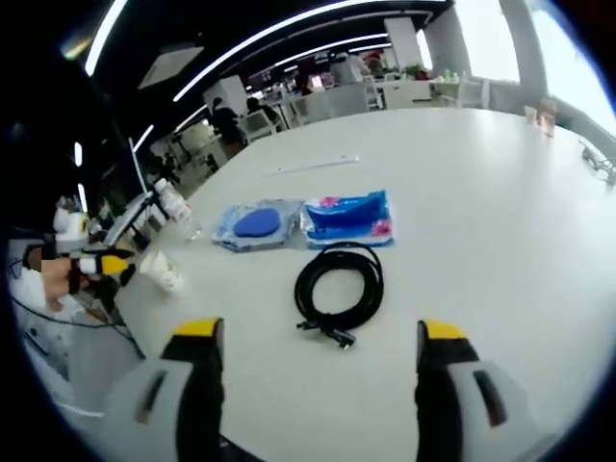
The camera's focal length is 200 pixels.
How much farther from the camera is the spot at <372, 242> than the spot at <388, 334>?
91 mm.
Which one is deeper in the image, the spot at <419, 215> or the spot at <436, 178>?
The spot at <436, 178>.
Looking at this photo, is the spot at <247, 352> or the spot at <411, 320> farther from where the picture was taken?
The spot at <247, 352>.
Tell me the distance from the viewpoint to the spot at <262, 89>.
2861 mm.
